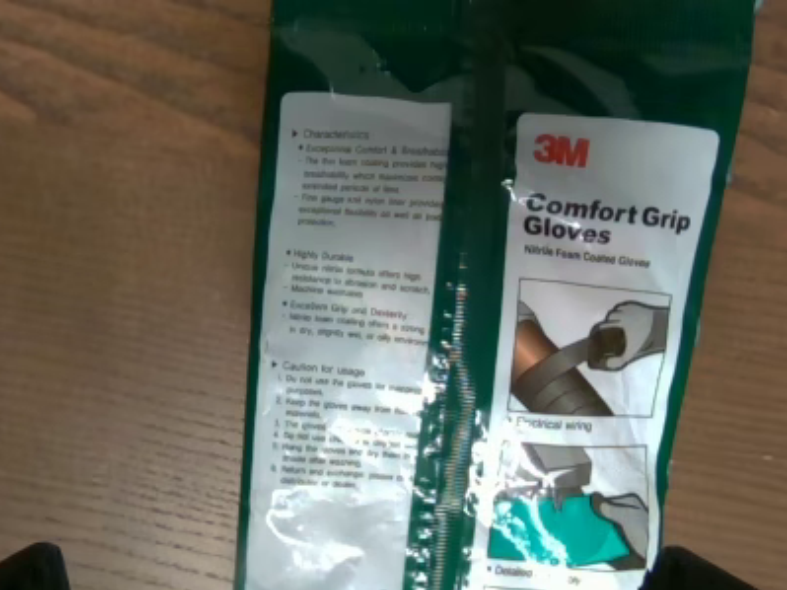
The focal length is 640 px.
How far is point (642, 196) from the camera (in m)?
0.184
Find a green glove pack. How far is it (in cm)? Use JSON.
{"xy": [500, 131], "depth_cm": 18.0}
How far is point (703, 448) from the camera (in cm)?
20.6
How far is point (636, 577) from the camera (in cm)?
19.6
